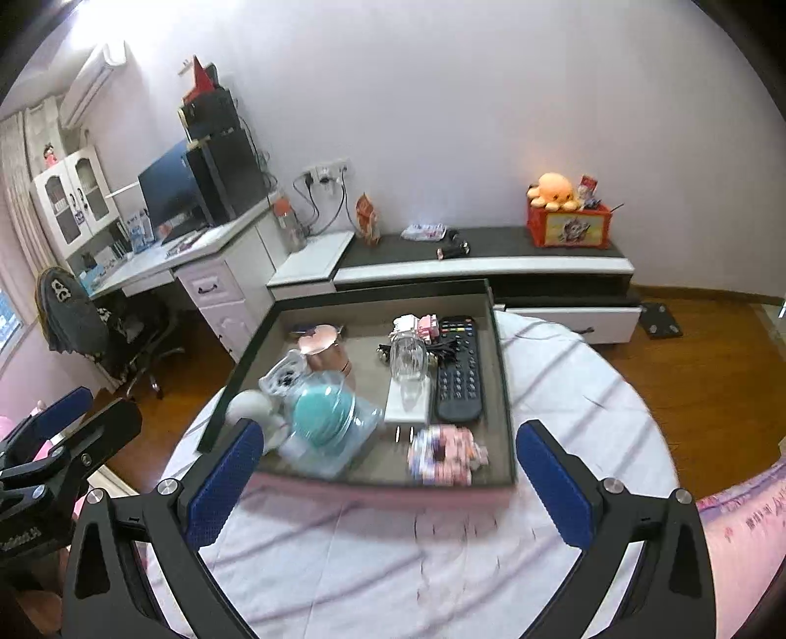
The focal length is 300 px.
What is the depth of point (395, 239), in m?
1.302
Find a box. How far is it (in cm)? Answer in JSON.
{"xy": [585, 227], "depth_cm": 93.4}
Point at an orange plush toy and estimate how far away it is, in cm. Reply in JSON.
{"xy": [552, 191], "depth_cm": 89.5}
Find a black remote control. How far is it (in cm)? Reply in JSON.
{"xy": [460, 391], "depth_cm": 27.6}
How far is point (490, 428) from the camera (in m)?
0.255
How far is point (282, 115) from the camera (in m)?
1.009
